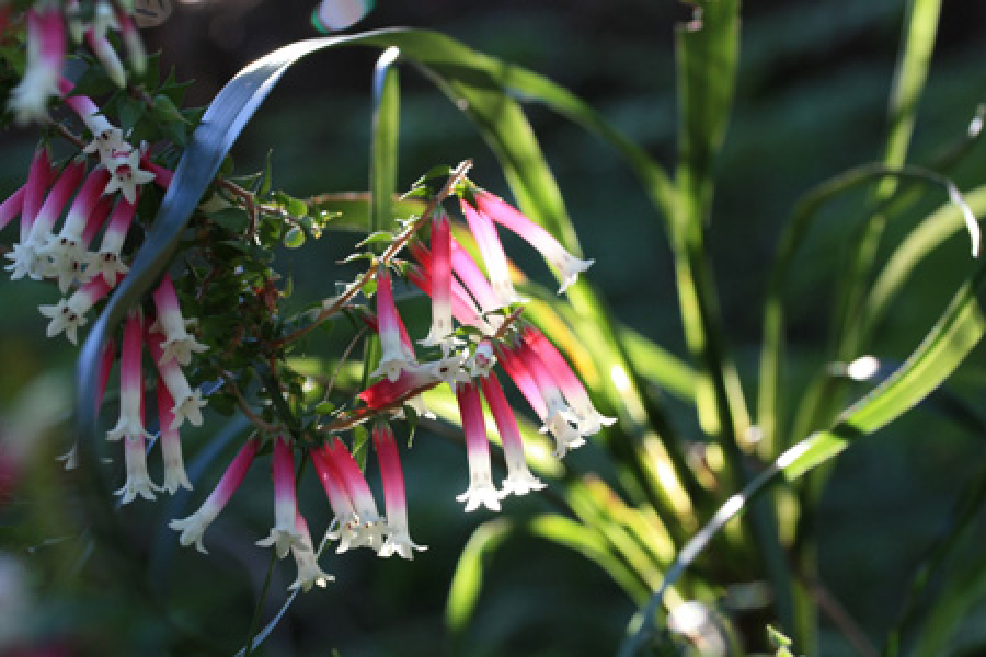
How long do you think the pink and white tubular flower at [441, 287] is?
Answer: 2 centimetres
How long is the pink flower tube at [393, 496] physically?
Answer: 2 centimetres
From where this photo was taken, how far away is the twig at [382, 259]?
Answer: 26 centimetres
